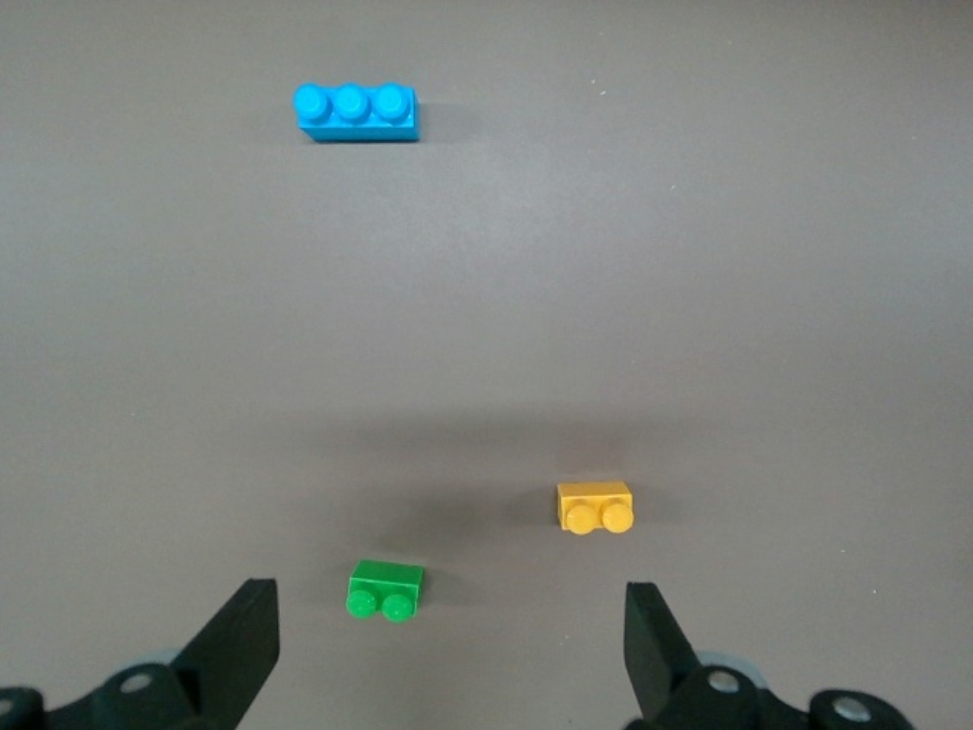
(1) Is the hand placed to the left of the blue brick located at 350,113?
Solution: Nope.
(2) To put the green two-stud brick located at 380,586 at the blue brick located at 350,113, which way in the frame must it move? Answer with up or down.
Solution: Up.
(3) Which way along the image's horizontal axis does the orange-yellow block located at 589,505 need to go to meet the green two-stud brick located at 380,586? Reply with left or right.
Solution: Left.
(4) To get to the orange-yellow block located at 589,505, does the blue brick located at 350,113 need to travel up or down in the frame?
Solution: Down.
